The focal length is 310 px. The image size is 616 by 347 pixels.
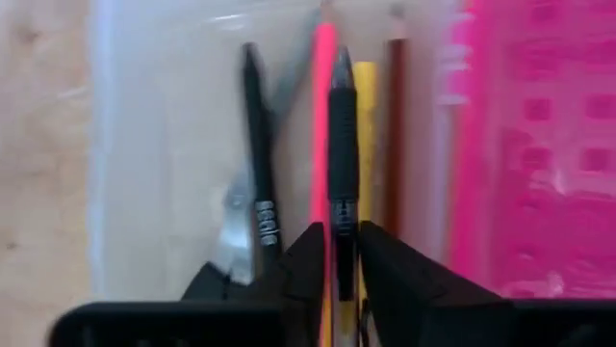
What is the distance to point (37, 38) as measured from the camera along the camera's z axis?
0.194 m

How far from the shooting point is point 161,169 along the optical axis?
0.163m

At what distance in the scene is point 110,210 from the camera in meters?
0.178

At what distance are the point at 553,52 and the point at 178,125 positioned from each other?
16.2 cm

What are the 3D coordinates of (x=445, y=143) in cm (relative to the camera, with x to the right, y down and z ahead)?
(4.9, -1.2, 11.4)

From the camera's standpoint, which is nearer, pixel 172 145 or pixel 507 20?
pixel 507 20

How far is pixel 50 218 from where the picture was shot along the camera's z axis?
0.639ft

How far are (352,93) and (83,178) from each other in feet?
0.574

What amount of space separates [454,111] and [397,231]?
0.049 m

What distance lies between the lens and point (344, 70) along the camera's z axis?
100 mm

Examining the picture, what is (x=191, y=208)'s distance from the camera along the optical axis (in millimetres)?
158

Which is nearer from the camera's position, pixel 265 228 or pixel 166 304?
pixel 166 304

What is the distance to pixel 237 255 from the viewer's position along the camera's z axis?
142 mm

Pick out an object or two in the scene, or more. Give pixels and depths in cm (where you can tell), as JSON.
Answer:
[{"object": "brown pencil", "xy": [397, 125], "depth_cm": 11.9}, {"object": "pink pen", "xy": [323, 106]}, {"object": "black pen", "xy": [343, 135], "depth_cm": 9.3}, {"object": "tray", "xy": [165, 145], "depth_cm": 16.1}, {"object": "yellow pencil", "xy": [367, 135], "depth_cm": 11.9}]

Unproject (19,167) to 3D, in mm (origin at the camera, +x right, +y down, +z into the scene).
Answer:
(-191, -6, 203)

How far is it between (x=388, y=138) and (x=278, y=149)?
1.82 inches

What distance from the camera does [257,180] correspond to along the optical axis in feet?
0.419

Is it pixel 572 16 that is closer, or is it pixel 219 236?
pixel 572 16
